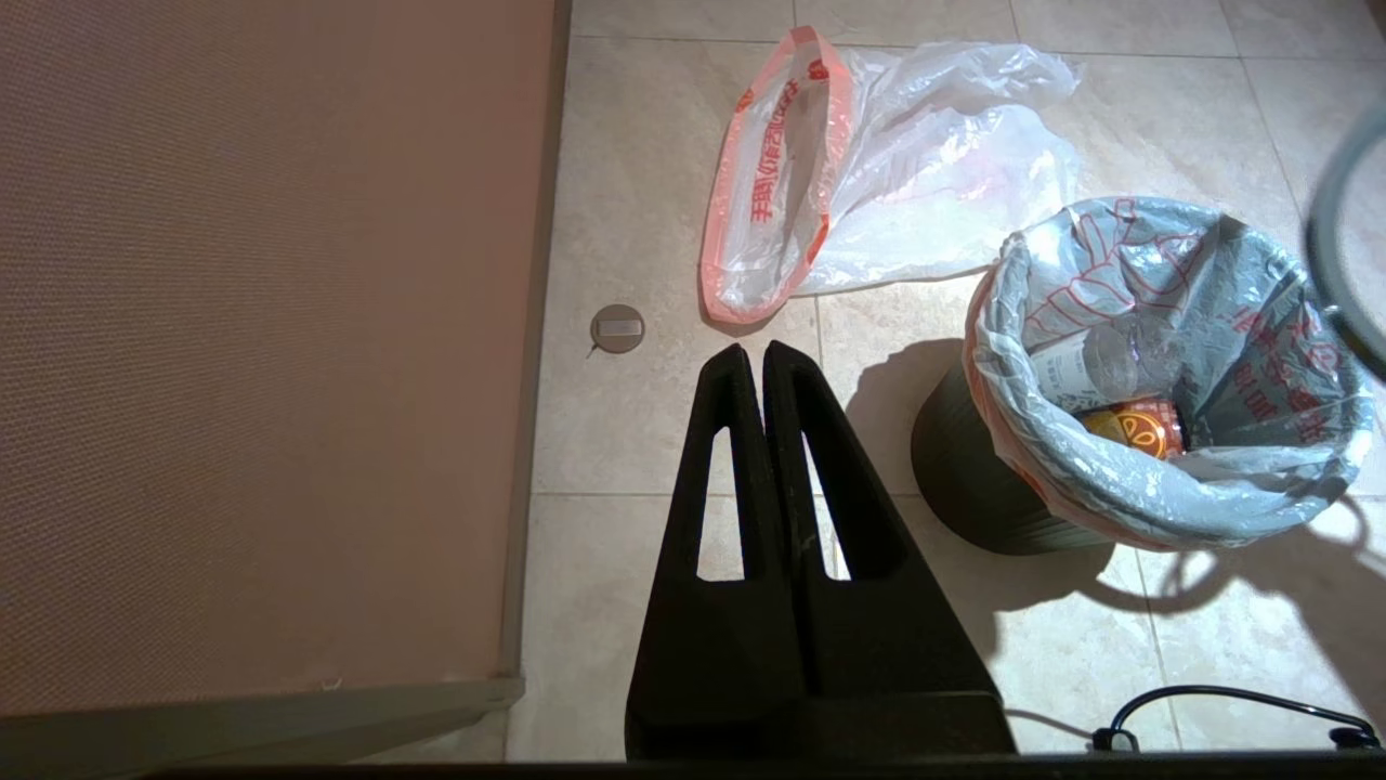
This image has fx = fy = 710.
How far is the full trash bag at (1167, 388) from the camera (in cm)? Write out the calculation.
Real span ≈ 24.6 cm
Endpoints: (1059, 211), (1259, 539)
Apparent span = sqrt((1259 - 1059)^2 + (539 - 211)^2) = 384 px
Depth = focal length * real span / apparent span = 710 * 24.6 / 384 = 45.5 cm
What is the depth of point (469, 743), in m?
0.64
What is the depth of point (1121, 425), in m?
0.57
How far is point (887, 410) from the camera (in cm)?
76.1
